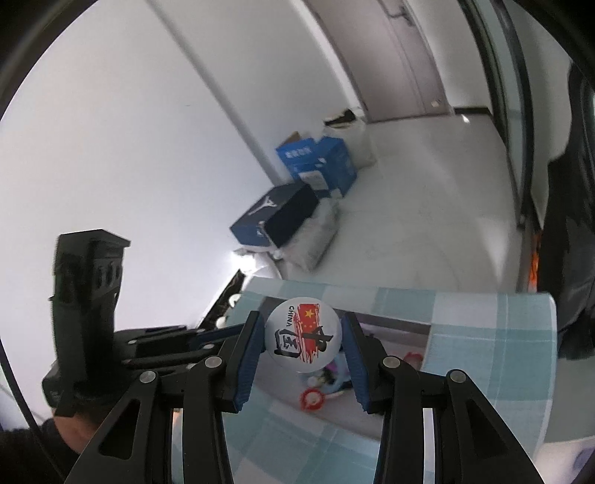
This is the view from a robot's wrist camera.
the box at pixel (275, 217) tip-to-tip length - 39 centimetres.
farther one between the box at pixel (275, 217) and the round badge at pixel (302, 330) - The box.
